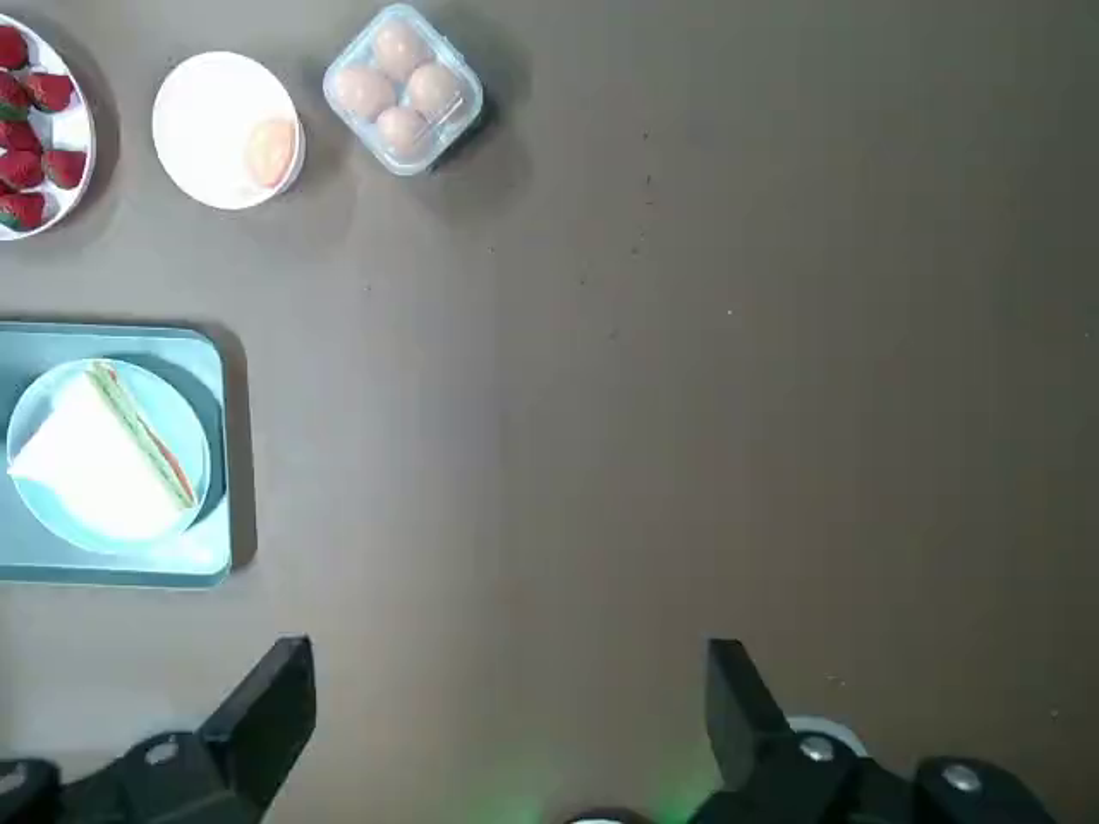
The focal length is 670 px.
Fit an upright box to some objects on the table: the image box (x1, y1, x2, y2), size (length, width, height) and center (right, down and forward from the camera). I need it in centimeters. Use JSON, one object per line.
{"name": "white plate", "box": [153, 52, 304, 209], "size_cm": [11.8, 11.7, 3.6], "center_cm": [-26.4, -23.2, 55.5]}

